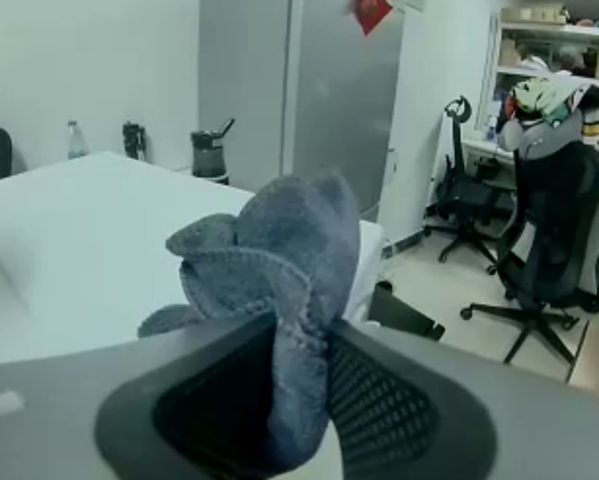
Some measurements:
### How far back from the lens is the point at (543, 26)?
roughly 1.58 meters

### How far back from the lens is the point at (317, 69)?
roughly 0.63 meters

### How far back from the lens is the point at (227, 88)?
roughly 0.83 meters

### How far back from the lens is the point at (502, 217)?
roughly 1.67 meters

